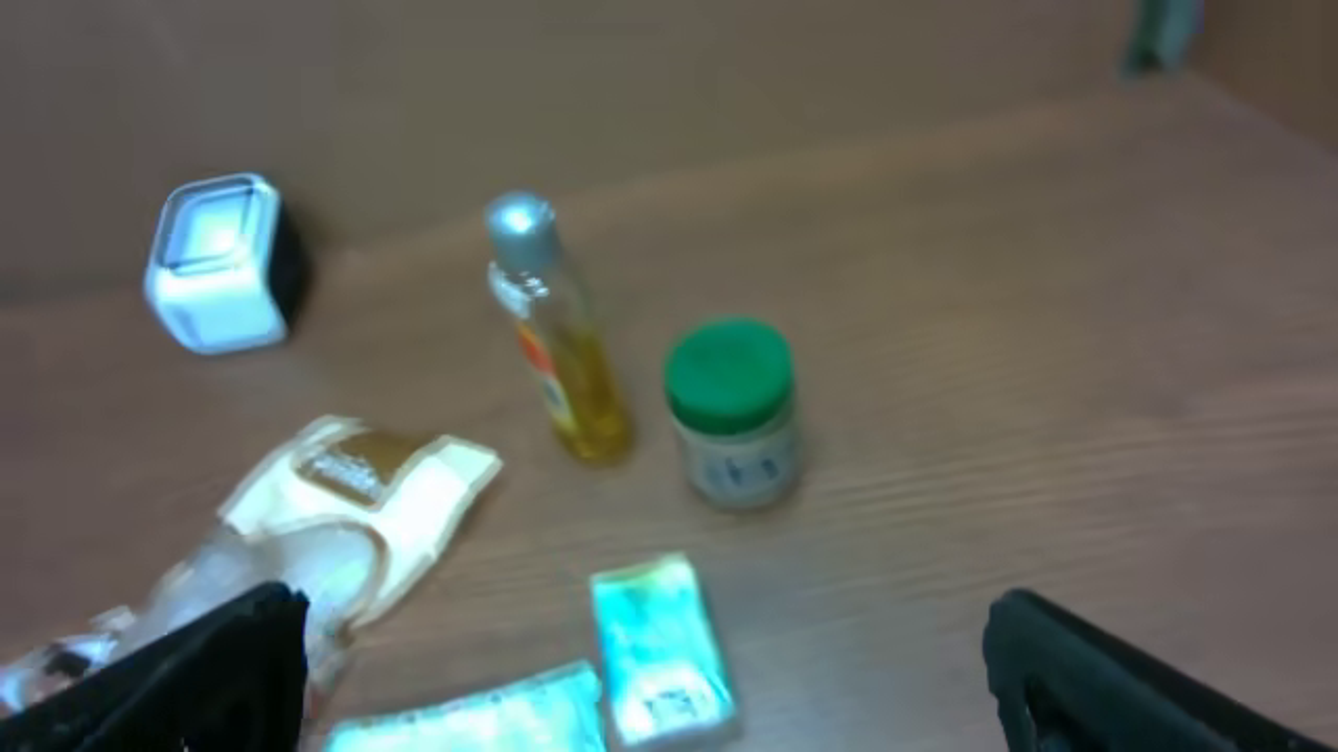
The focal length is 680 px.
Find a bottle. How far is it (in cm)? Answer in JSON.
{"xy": [536, 283], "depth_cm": 32.8}
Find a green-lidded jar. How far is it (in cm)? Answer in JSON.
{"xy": [726, 366], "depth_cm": 34.0}
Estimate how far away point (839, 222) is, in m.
0.547
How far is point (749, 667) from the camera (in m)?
0.320
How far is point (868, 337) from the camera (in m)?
0.454
